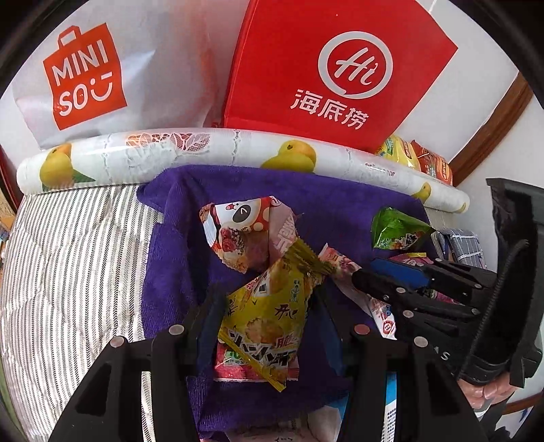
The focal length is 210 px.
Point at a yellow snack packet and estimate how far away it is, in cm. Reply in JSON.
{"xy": [263, 323], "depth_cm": 9.4}
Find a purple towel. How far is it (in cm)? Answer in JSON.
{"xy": [335, 210], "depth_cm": 23.7}
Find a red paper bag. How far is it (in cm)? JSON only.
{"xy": [339, 72], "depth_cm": 15.2}
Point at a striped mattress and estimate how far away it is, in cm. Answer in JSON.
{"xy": [93, 284], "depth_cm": 13.3}
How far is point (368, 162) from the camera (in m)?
0.218
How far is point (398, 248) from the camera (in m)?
0.223
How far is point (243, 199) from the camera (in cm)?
19.7
